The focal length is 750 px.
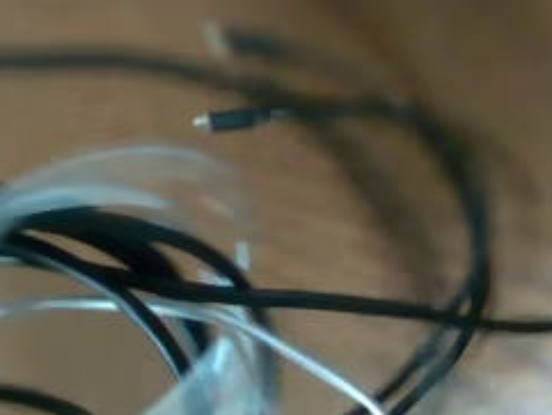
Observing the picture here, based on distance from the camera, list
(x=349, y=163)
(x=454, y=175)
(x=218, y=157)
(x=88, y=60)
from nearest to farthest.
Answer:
(x=454, y=175) → (x=349, y=163) → (x=218, y=157) → (x=88, y=60)

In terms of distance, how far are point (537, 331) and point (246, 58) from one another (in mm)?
173

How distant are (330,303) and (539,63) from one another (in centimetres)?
12.3

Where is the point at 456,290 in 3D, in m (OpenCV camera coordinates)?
(0.066, 0.031, 0.273)

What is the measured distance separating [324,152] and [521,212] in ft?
0.287

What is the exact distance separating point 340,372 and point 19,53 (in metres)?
0.290

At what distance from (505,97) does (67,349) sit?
295 millimetres

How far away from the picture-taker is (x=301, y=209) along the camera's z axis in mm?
320

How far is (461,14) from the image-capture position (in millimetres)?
272

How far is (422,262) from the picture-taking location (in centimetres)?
28.2

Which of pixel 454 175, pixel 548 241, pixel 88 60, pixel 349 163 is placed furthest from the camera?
pixel 88 60

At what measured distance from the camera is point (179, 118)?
1.209 feet

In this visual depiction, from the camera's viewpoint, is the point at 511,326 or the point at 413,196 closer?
the point at 511,326

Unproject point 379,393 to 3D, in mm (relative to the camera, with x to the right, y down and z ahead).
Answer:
(41, 75, 294)

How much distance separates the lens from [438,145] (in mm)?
278

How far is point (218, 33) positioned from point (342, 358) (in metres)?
0.158

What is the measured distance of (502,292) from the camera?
262mm

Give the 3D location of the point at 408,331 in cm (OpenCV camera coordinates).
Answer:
(5.1, 4.8, 28.6)

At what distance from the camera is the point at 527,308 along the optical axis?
0.839 ft

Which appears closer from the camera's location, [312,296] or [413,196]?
[413,196]

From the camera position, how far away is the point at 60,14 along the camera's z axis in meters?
0.432

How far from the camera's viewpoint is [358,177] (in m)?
0.301

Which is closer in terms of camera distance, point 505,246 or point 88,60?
point 505,246
